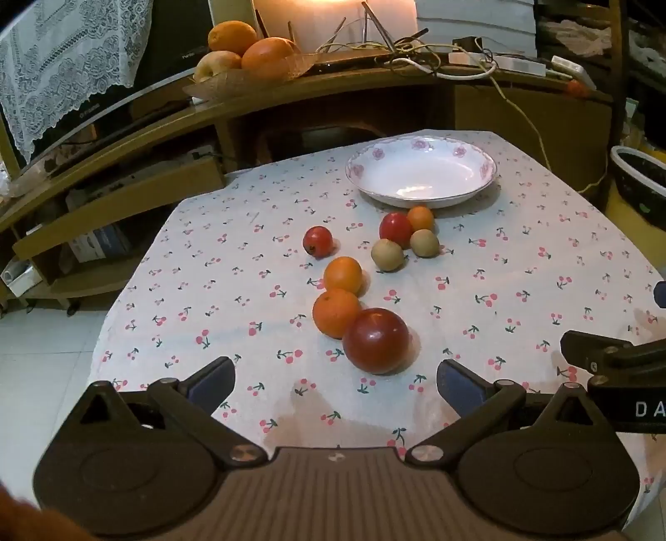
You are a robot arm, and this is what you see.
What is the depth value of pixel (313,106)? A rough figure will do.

About 53 cm.

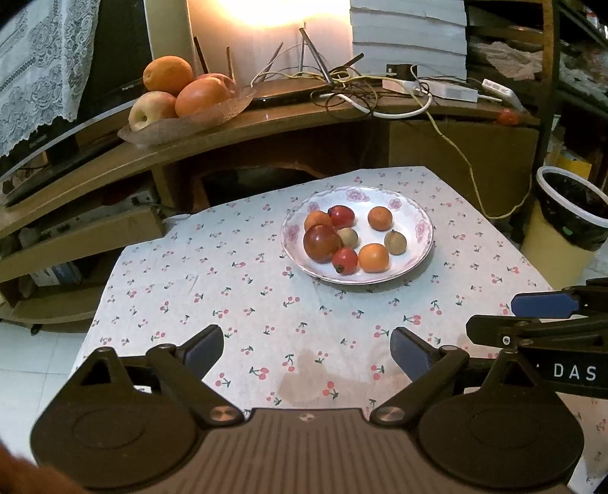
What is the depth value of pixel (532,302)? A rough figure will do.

About 15 cm.

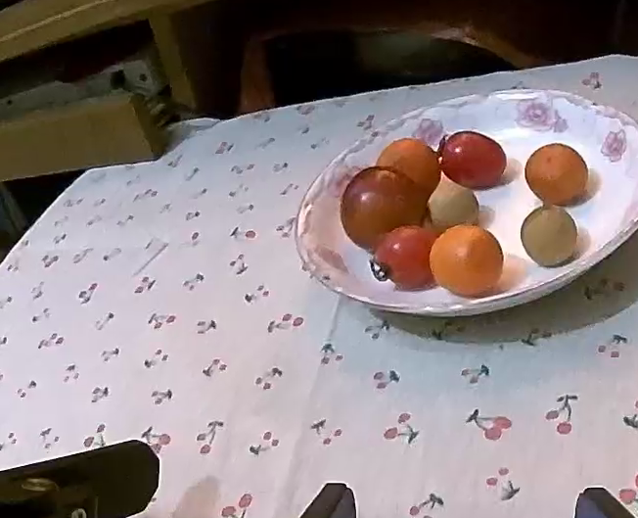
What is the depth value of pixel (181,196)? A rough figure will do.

About 51 cm.

